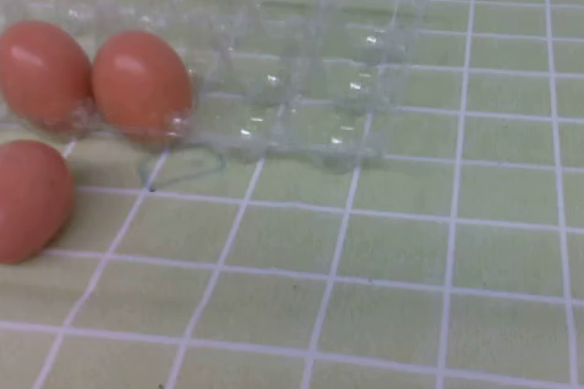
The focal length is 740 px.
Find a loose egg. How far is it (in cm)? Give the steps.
Position in the image: (28, 198)
Opposite edges: (37, 141), (37, 253)
Span in pixels = 253 - 141 = 112 px
Real span: about 4.6 cm
Distance from the camera = focal length * real span / span in pixels = 740 * 4.6 / 112 = 30.4 cm
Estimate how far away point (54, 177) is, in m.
0.307
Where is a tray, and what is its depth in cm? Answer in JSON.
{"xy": [306, 62], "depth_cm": 43.3}
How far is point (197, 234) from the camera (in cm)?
32.6
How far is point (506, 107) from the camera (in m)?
0.400
